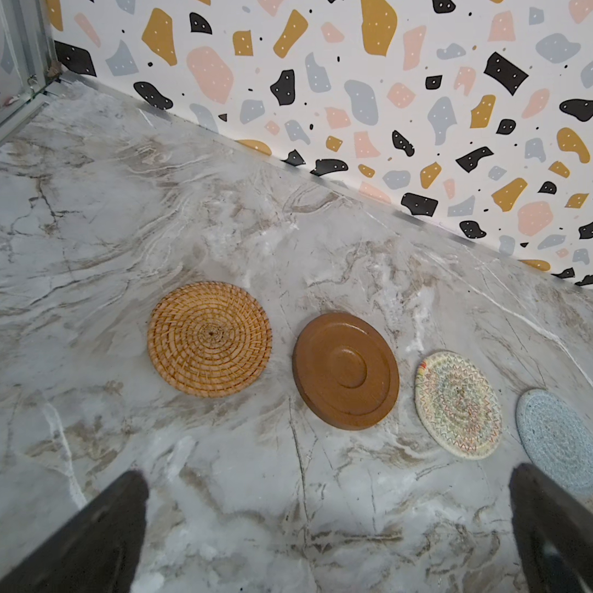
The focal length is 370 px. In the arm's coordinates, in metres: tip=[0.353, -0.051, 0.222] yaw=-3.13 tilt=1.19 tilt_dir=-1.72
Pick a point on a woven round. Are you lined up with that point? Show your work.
Woven round: pixel (210, 326)
Going straight down, the gripper lands at: (207, 568)
Offset right in the image ≈ -0.029 m
Offset up in the image ≈ 0.163 m
Image right, in the arm's axes = (cos(yaw), sin(yaw)) = (cos(-3.13), sin(-3.13)) = (-1.000, -0.012)
Image up, in the arm's axes = (-sin(yaw), cos(yaw)) = (0.012, -1.000)
Move = offset right * image right + offset up * image up = -0.029 * (-1.000, -0.012) + 0.163 * (0.012, -1.000) = (0.031, -0.163) m
New position = tip + move = (0.353, -0.051) + (0.031, -0.163) = (0.384, -0.214) m
Length of the move = sqrt(0.031^2 + (-0.163)^2) = 0.166 m
Lined up (within 0.02 m)? 0.166 >= 0.02, so no
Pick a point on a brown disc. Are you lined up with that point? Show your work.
Brown disc: pixel (345, 368)
Going straight down, the gripper lands at: (207, 568)
Offset right in the image ≈ 0.103 m
Offset up in the image ≈ 0.148 m
Image right, in the arm's axes = (cos(yaw), sin(yaw)) = (cos(-3.13), sin(-3.13)) = (-1.000, -0.012)
Image up, in the arm's axes = (-sin(yaw), cos(yaw)) = (0.012, -1.000)
Move = offset right * image right + offset up * image up = 0.103 * (-1.000, -0.012) + 0.148 * (0.012, -1.000) = (-0.101, -0.149) m
New position = tip + move = (0.353, -0.051) + (-0.101, -0.149) = (0.252, -0.200) m
Length of the move = sqrt((-0.101)^2 + (-0.149)^2) = 0.180 m
Lined up (within 0.02 m)? 0.180 >= 0.02, so no
